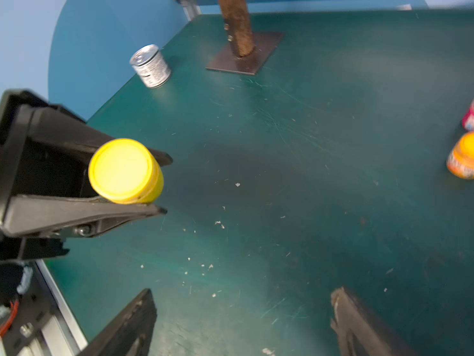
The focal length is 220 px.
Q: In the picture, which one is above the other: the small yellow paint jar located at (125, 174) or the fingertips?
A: The small yellow paint jar located at (125, 174)
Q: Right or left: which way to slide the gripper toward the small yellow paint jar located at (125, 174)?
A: Left
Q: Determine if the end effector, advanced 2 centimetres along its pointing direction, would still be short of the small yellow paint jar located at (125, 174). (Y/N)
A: Y
